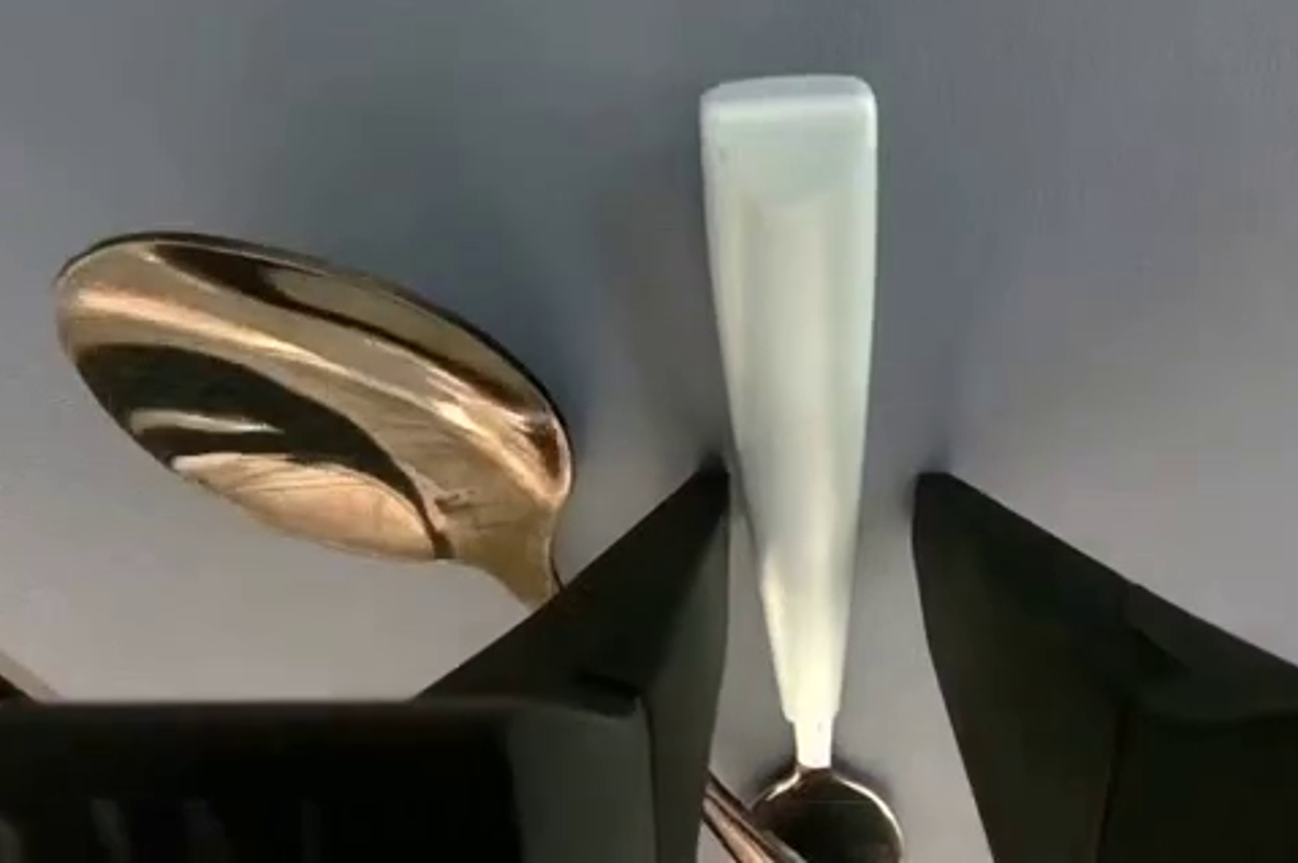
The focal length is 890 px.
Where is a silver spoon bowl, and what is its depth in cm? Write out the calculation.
Pixel: (302, 403)
Edge pixels: (59, 321), (570, 481)
Size in the image = √((570 − 59)² + (481 − 321)²) = 535 px
True size ≈ 5.1 cm
Distance from the camera = focal length × true size ÷ size in the image = 890 × 5.1 ÷ 535 = 8.5 cm
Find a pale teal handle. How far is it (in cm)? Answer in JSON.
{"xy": [796, 563], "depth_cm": 10.4}
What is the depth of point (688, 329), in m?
0.09
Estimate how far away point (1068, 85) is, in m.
0.07
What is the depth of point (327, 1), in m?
0.07
